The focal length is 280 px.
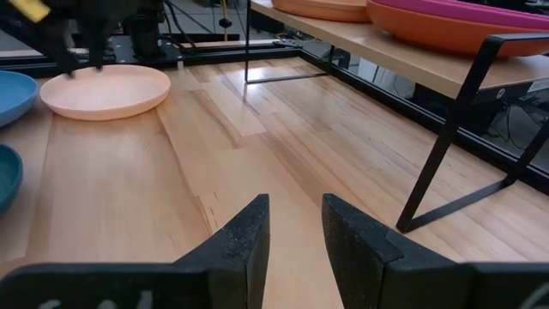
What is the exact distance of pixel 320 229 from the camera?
0.885ft

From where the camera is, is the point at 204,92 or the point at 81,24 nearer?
the point at 81,24

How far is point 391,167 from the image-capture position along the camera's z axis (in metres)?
0.365

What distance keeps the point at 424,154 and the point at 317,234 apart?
0.762 ft

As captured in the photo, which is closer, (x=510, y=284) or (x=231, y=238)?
(x=510, y=284)

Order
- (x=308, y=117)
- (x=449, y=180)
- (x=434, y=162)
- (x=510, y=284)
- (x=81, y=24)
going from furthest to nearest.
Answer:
1. (x=308, y=117)
2. (x=449, y=180)
3. (x=81, y=24)
4. (x=434, y=162)
5. (x=510, y=284)

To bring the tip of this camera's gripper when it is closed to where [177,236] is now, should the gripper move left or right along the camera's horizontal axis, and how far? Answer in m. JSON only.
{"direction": "left", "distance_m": 0.096}

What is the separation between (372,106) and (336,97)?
0.231 ft

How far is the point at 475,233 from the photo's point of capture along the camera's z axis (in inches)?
11.02

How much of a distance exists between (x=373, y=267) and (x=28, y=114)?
0.509 metres

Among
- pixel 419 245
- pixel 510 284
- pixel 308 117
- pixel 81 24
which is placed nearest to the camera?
pixel 510 284

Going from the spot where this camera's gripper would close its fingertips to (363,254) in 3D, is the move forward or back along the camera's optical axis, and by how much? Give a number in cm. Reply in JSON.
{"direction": "back", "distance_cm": 4.0}

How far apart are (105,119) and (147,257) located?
258 millimetres

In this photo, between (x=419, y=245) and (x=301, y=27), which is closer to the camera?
(x=419, y=245)

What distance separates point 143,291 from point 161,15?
625 mm

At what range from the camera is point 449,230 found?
0.920 feet

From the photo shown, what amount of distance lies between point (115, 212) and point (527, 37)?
0.354 meters

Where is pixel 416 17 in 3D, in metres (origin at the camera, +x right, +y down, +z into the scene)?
(0.123, -0.119, 0.237)

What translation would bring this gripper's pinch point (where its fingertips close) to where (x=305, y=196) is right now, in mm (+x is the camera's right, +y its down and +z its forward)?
(26, 25, 198)

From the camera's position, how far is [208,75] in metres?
0.581

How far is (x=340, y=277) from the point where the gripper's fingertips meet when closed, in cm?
3.2

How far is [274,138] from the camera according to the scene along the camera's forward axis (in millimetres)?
399

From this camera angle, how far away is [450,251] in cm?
25.9

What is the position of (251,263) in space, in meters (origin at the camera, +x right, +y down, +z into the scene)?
(-0.005, 0.025, 0.064)

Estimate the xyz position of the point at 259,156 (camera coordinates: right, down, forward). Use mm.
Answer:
(-17, 0, 360)

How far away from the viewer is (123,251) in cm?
23.2

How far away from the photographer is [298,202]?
29.7cm
